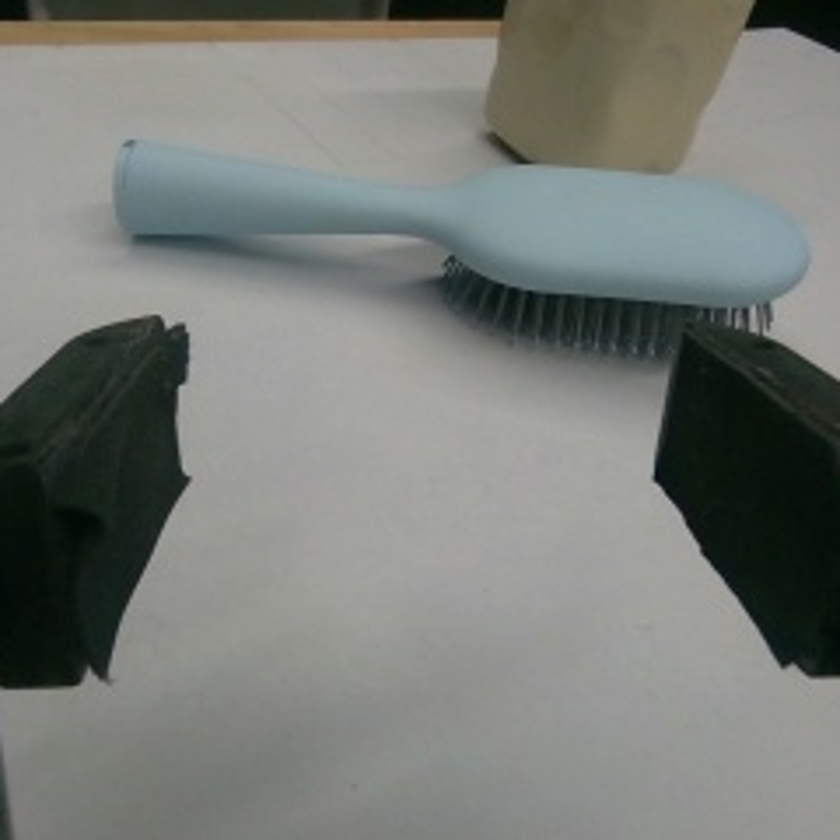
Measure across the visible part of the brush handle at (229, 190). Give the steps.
Real size ≈ 10.2 cm
Endpoints: (113, 186), (435, 199)
Size in pixels = √((435 − 113)² + (199 − 186)²) = 322 px
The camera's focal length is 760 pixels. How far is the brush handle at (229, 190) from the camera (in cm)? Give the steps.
Distance from the camera = focal length × real size / size in pixels = 760 × 10.2 / 322 = 24.1 cm
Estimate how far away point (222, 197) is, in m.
0.246
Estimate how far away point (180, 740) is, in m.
0.141
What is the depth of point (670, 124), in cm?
33.4
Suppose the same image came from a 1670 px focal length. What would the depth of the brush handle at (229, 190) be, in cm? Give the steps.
Distance from the camera = focal length × real size / size in pixels = 1670 × 10.2 / 322 = 52.9 cm
